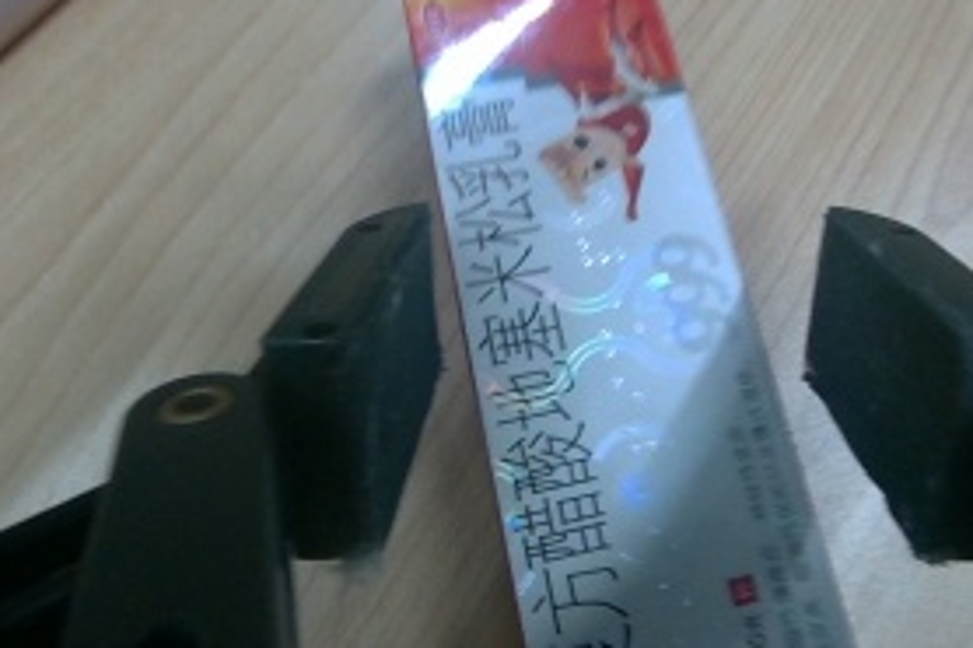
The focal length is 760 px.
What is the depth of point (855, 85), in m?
0.143
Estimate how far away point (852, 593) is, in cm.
11.5
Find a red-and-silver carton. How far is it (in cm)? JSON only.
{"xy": [603, 348], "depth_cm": 10.2}
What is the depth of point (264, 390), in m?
0.070
